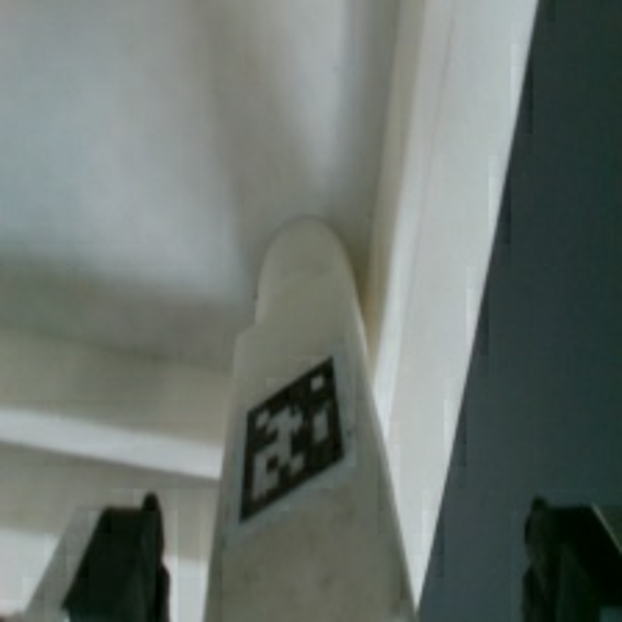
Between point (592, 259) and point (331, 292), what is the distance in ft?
0.347

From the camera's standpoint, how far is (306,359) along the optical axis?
0.098m

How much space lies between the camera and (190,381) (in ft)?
0.478

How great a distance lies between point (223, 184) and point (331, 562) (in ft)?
0.291

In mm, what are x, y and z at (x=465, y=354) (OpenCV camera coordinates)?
(43, 8, 126)

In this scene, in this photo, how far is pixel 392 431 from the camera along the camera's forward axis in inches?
5.17

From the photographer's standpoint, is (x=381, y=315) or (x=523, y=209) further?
(x=523, y=209)

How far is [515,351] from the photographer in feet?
0.532

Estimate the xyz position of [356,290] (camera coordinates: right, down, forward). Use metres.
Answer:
(0.014, -0.003, 0.145)

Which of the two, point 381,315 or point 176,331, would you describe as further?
point 176,331

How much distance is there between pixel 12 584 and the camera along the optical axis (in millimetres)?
136

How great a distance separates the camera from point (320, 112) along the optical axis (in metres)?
0.134

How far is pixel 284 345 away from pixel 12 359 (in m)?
0.091

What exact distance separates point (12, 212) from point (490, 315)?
0.158 meters

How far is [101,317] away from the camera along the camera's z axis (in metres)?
0.144

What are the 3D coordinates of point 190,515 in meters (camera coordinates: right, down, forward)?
(-0.041, 0.038, 0.144)

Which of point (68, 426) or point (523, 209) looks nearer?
point (68, 426)

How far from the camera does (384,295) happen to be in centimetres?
12.2

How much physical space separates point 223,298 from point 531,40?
10.8 centimetres

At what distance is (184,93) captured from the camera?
0.427 ft

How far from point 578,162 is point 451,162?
6.3 centimetres
